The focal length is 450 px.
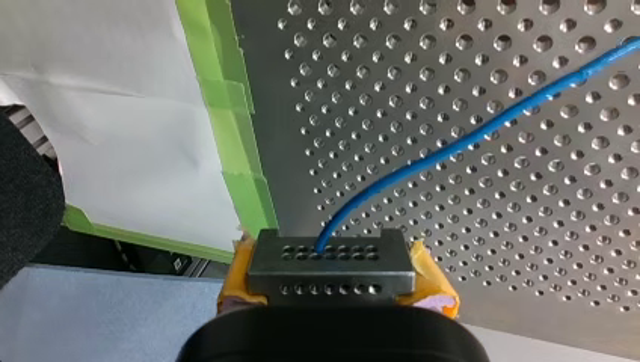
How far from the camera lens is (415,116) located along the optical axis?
303 mm

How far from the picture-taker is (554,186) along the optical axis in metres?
0.303

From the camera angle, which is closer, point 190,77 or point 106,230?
point 190,77

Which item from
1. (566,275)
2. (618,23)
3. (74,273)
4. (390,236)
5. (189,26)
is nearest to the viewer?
(390,236)

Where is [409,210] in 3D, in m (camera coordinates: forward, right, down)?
(0.360, 0.070, 0.013)

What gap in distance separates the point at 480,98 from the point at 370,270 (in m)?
0.202

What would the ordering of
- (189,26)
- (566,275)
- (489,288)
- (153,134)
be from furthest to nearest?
(153,134), (489,288), (566,275), (189,26)

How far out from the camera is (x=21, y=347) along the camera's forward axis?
0.588 m

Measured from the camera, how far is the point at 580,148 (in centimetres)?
27.5

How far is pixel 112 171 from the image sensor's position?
0.487 m

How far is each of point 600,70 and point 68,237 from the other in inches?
34.72

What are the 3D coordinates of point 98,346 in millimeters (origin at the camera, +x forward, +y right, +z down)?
(574, -281, 192)

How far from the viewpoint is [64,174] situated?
0.548 metres

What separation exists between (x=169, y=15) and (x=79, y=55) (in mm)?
124

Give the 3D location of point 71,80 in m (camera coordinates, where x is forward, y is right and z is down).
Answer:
(0.419, -0.230, -0.104)

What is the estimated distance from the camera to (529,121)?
274mm

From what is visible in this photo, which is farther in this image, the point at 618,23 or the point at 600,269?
the point at 600,269

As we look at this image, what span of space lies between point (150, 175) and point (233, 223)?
96 millimetres

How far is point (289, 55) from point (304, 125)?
5.6 centimetres

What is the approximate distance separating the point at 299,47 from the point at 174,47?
0.335 ft

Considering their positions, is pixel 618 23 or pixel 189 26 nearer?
pixel 618 23

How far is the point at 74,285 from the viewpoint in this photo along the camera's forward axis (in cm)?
56.1

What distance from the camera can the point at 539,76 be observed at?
0.257 m
